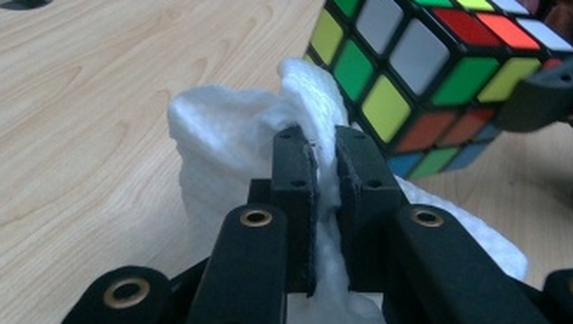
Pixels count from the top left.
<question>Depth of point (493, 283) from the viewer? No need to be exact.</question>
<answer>0.06 meters or so.</answer>
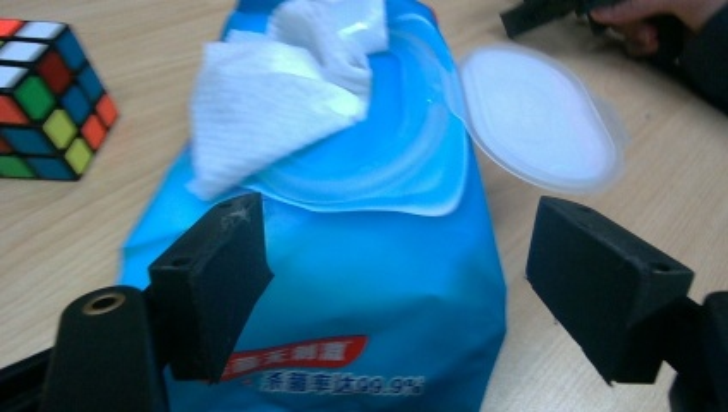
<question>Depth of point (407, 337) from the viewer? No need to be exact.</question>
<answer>0.11 meters or so.</answer>
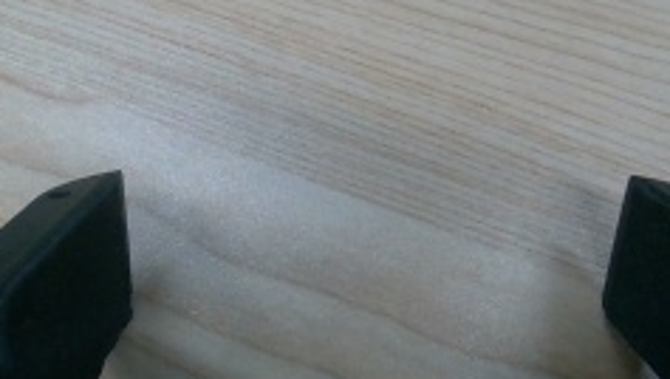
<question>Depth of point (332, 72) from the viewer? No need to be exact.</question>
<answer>0.12 meters or so.</answer>
